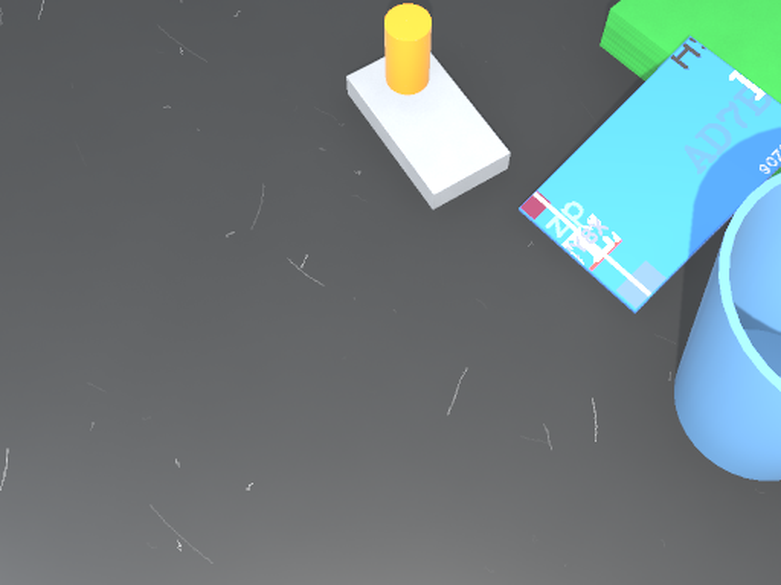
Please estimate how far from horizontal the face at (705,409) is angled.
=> 83 deg
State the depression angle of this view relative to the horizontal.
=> 66 deg
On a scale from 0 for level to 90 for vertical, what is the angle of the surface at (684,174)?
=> 15 deg
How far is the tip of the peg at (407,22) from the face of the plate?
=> 0.036 m
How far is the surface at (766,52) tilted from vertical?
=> 90 deg
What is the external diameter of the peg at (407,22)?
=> 0.019 m
